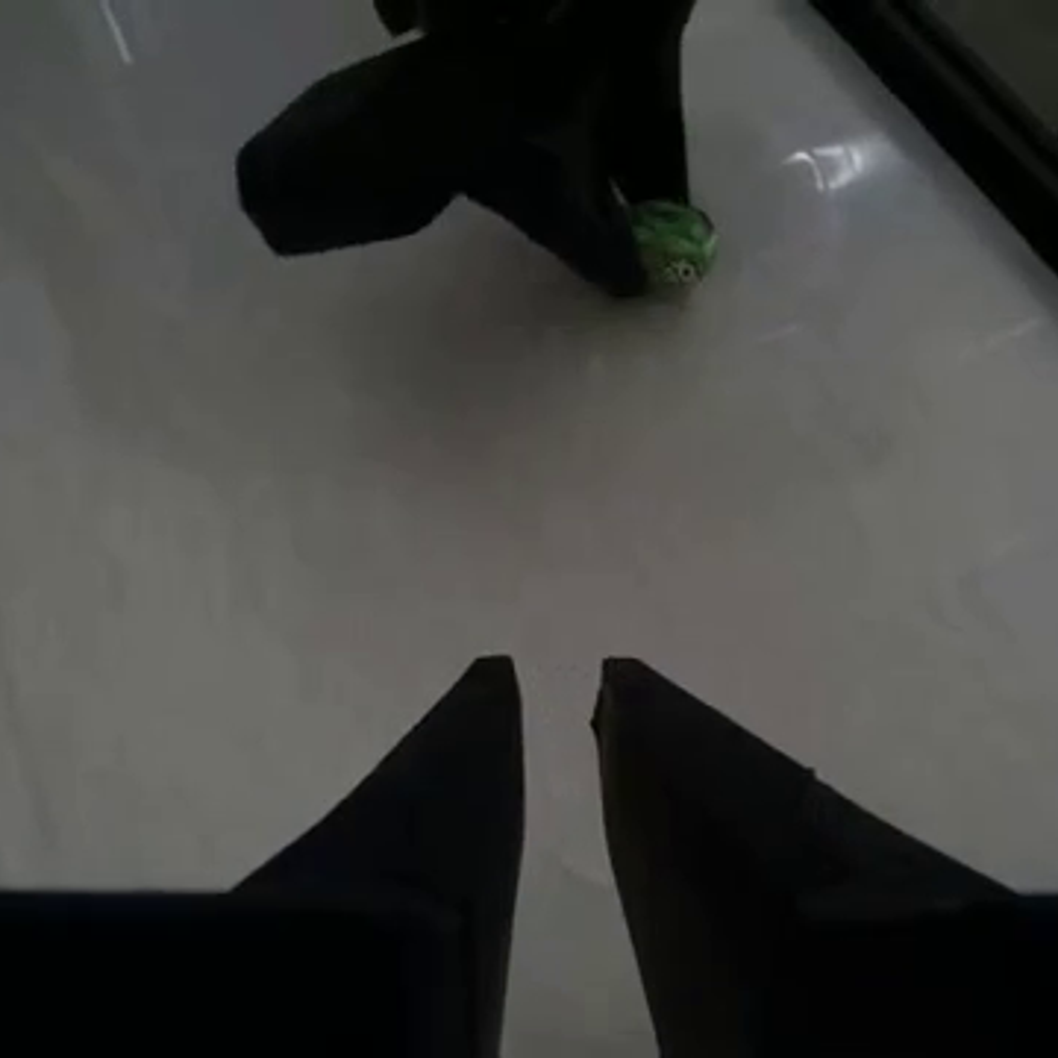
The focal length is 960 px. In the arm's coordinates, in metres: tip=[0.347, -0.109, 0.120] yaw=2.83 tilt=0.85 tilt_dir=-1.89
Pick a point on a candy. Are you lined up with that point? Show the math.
Candy: at (668, 239)
Where the gripper would land if lowered vertically: (514, 870)
Error right in the picture ≈ 0.047 m
Error up in the picture ≈ 0.176 m
Picture right, in the arm's axes = (cos(yaw), sin(yaw)) = (cos(2.83), sin(2.83)) = (-0.952, 0.307)
Picture up, in the arm's axes = (-sin(yaw), cos(yaw)) = (-0.307, -0.952)
Move = error right × picture right + error up × picture up = 0.047 × (-0.952, 0.307) + 0.176 × (-0.307, -0.952) = (-0.099, -0.153) m
Target = tip + move = (0.347, -0.109) + (-0.099, -0.153) = (0.248, -0.262) m
Length of the move = √((-0.099)² + (-0.153)²) = 0.182 m
Lined up (within 0.02 m)? 0.182 ≥ 0.02, so no
